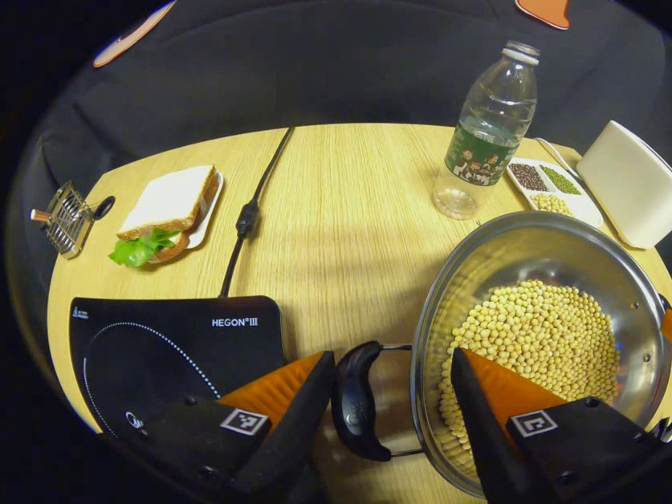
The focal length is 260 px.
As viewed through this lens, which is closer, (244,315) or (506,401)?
(506,401)

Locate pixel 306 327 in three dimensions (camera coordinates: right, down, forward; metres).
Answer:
(-0.026, 0.067, 0.197)

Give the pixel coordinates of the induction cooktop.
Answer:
(159, 351)

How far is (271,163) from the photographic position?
1.019 feet

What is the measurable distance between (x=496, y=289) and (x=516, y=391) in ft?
0.434

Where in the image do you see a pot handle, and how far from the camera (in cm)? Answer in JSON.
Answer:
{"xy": [359, 400], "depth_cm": 11.3}

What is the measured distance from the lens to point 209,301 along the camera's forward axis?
167mm

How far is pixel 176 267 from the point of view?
0.236 meters

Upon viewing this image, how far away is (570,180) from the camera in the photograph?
0.909 ft

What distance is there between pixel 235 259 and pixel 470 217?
248 millimetres

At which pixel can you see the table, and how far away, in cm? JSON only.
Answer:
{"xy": [344, 198], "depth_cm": 28.2}

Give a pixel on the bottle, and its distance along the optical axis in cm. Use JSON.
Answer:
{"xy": [490, 130], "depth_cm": 16.6}

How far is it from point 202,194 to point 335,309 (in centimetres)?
20.5

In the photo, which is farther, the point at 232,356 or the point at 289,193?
the point at 289,193

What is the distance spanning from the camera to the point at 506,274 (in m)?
0.187

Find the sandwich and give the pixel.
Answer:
(163, 210)

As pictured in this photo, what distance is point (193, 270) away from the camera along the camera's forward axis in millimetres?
233

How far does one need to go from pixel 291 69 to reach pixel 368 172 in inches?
11.98

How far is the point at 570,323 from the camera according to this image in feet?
0.505

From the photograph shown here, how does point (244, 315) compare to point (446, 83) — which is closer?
point (244, 315)

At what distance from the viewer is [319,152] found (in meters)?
0.344

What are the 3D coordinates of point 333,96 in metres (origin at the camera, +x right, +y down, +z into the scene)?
(-0.022, -0.338, 0.414)
